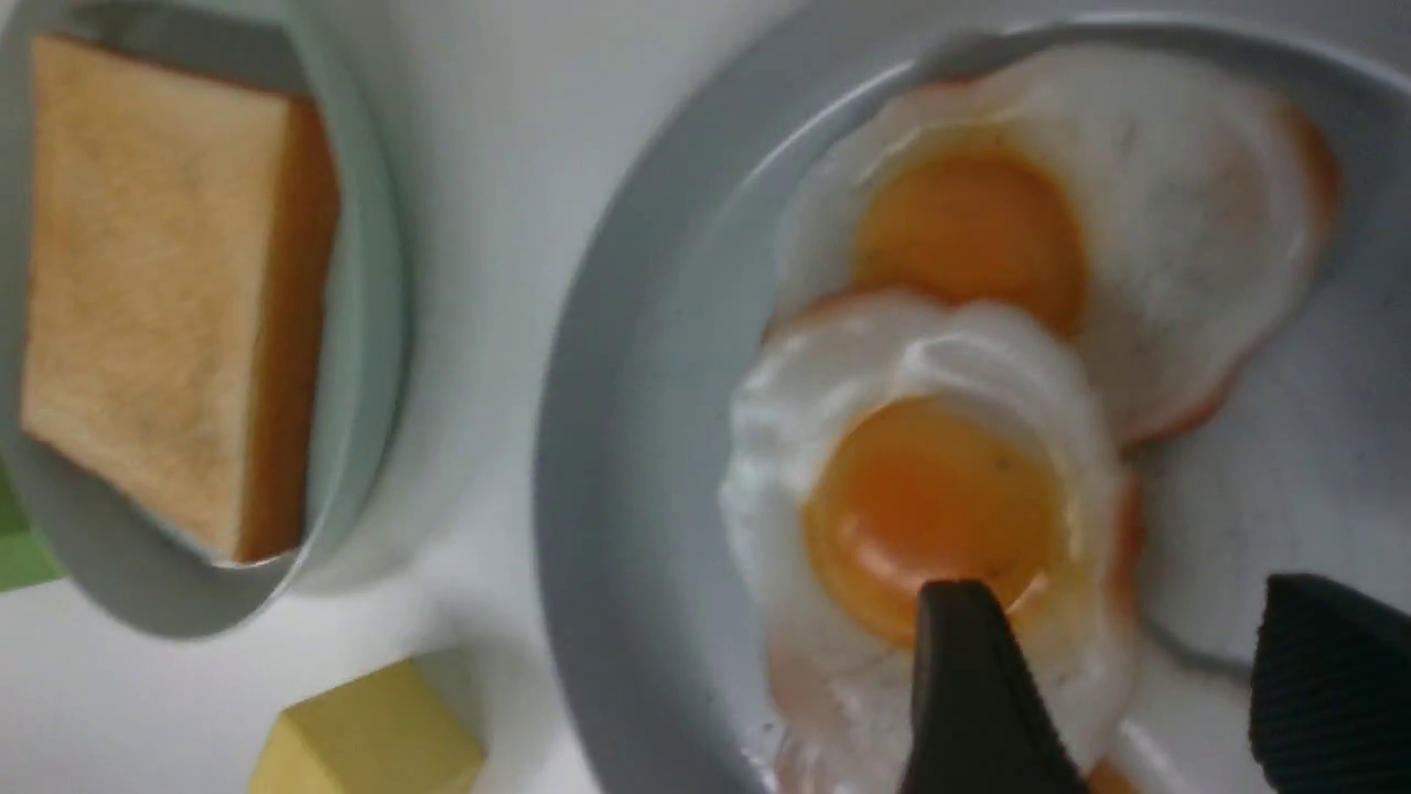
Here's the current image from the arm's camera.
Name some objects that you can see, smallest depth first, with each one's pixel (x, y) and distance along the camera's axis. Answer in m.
1. fried egg: [1159, 214], 0.142 m
2. fried egg: [886, 443], 0.155 m
3. gray plate: [655, 633], 0.204 m
4. yellow block: [384, 731], 0.234 m
5. toast slice: [184, 225], 0.251 m
6. light green bowl: [127, 564], 0.300 m
7. green block: [24, 562], 0.314 m

